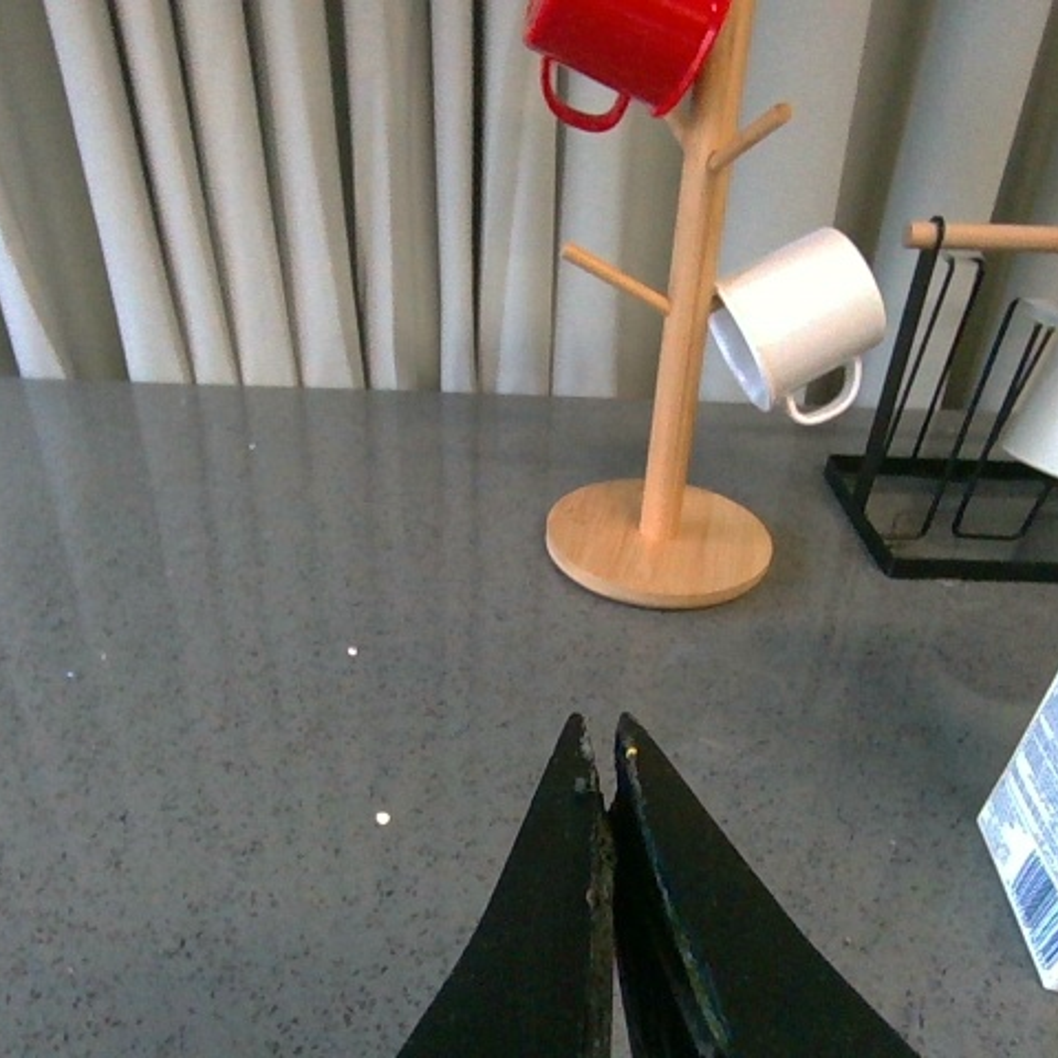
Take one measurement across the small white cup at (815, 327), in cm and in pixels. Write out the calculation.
Actual size: about 8.7 cm
Edge pixels: (732, 372), (880, 293)
Apparent size = sqrt((880 - 732)^2 + (372 - 293)^2) = 168 px
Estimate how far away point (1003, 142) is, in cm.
58.7
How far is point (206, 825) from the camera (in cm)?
32.5
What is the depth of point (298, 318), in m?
0.676
